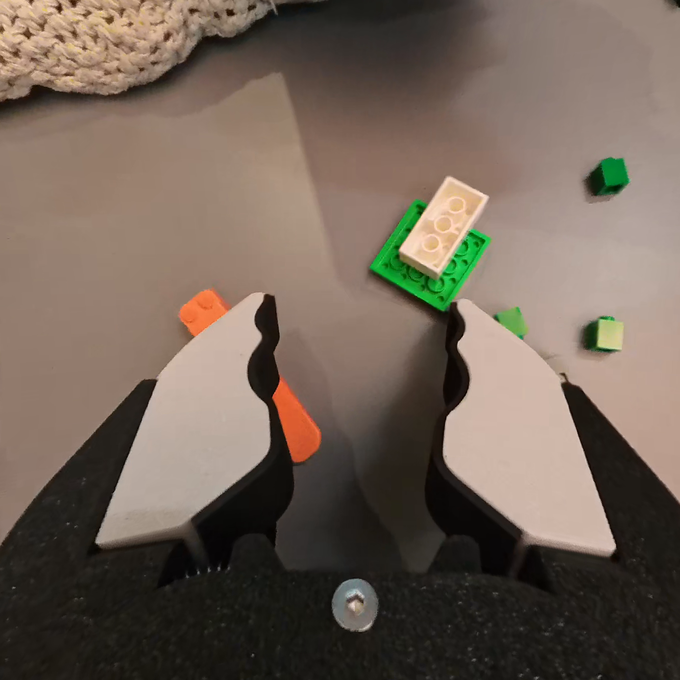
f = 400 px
Looking at the grey table @ [142, 214] and the bright green square plate @ [424, 281], the one further back is the grey table.
The depth of the white brick @ [442, 227] is 13 centimetres.
Of point [477, 493] and point [290, 113], the lower depth value goes to point [477, 493].
